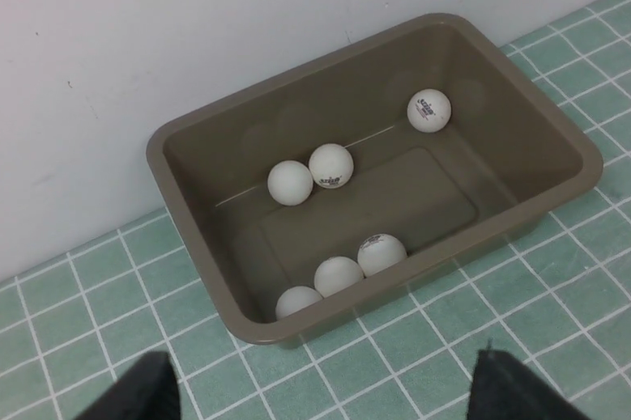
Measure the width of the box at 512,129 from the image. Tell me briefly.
The box at 512,129 is approximately 30.9 centimetres in width.
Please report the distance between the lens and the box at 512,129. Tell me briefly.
In camera coordinates, the box at 512,129 has a depth of 61.6 centimetres.
